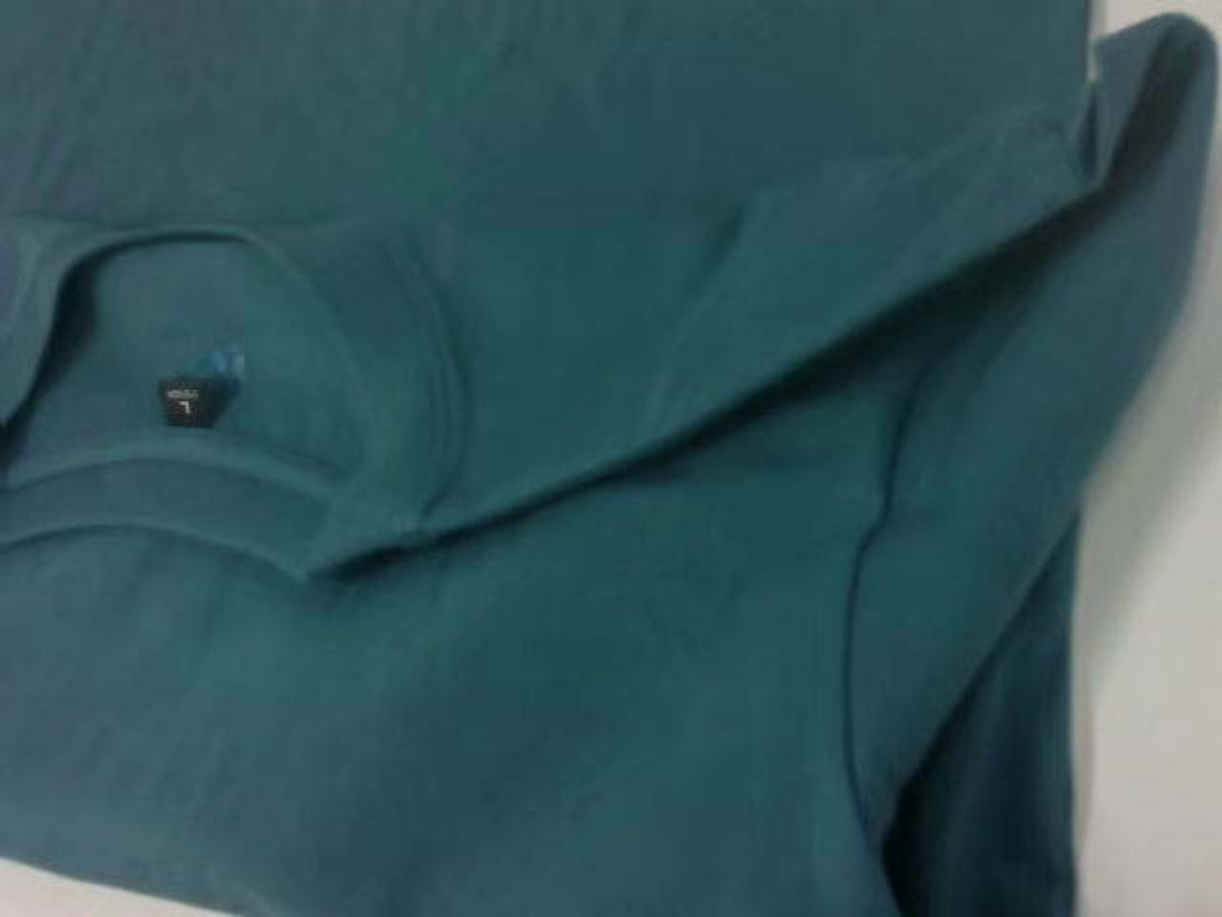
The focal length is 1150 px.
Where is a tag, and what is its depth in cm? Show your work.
Position in the image: (188, 396)
Opposite edges: (188, 377), (188, 426)
Apparent size = 426 − 377 = 49 px
Physical size ≈ 1.5 cm
Depth = focal length × physical size / apparent size = 1150 × 1.5 / 49 = 35.2 cm
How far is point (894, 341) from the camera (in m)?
0.263
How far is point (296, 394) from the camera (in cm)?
32.6
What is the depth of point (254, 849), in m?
0.272
